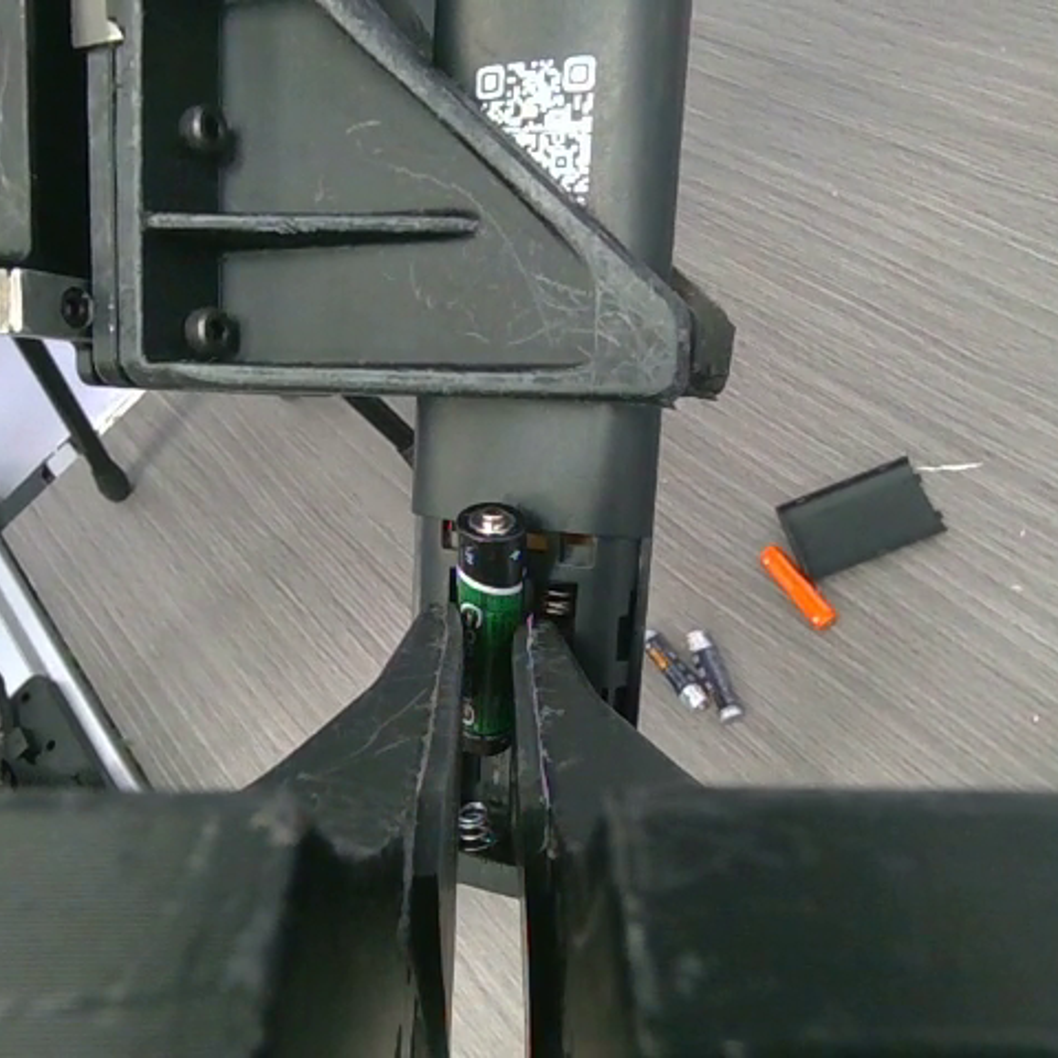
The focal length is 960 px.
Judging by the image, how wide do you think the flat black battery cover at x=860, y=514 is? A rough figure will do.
37 mm.
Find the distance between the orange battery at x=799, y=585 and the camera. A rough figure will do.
409 mm.
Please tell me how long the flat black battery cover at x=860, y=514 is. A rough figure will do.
64 mm.
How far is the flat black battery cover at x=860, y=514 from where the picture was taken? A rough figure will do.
418 mm.
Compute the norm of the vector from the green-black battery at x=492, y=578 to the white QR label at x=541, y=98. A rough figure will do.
69 mm.
